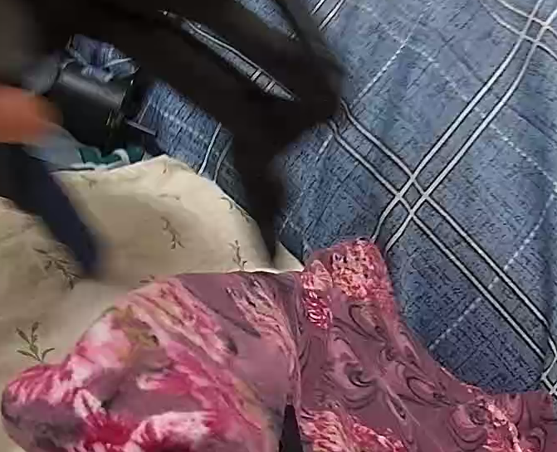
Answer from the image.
How far does the camera sit from point column 454, row 82? In cm, please. No need to be exact.
34

Is it more than 15 centimetres from the camera to point column 525, row 153?
yes

Camera distance of point column 367, row 88? In cm, please. No need to be exact.
36

What is the distance between the camera and the blue plaid pillow at pixel column 525, row 148? In cm, please. No need to be exact.
32

what depth is point column 544, row 104 at
In cm, please. No need to be exact.
32

How far from the camera would you say point column 420, row 61 is? In cm, please. No need to be exact.
35

Could you estimate how far point column 81, row 126 is from the camera? In cm, please. No need to be exact.
36

